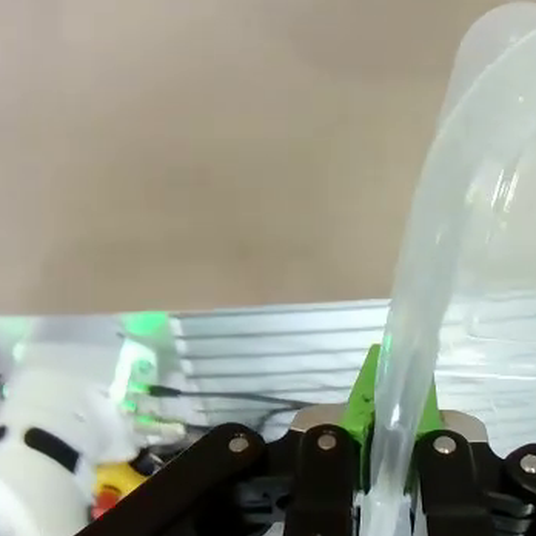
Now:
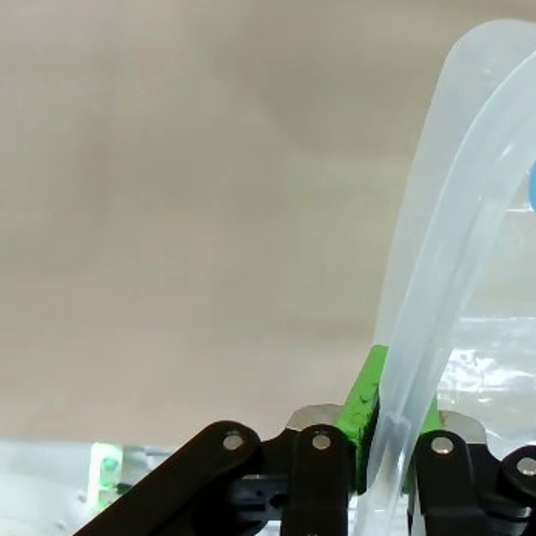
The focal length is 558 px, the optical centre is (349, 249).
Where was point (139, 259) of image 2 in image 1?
[66, 105]
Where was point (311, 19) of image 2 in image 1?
out of view
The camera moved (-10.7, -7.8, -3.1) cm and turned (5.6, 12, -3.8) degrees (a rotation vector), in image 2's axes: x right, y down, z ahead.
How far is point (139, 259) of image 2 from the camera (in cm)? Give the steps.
Same point in image 1: (66, 105)
Lens distortion: too large to triangulate
Depth ≈ 29.6 cm
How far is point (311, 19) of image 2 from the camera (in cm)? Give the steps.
Same point in image 1: out of view, so can't triangulate
Depth ≈ 26.9 cm
